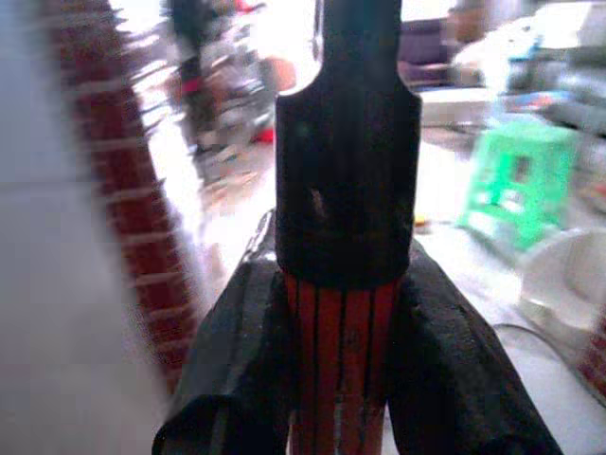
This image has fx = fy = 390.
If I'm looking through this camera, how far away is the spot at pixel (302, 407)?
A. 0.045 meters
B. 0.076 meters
B. 0.076 meters

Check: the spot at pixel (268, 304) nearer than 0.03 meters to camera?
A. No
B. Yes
A. No

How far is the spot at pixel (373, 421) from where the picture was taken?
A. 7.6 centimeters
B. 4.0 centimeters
A. 7.6 centimeters

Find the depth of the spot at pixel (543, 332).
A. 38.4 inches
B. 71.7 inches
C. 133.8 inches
A. 38.4 inches

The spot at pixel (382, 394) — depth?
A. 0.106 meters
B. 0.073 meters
B. 0.073 meters

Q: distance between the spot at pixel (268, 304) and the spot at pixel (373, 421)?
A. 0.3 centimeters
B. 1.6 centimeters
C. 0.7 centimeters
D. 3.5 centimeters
D. 3.5 centimeters

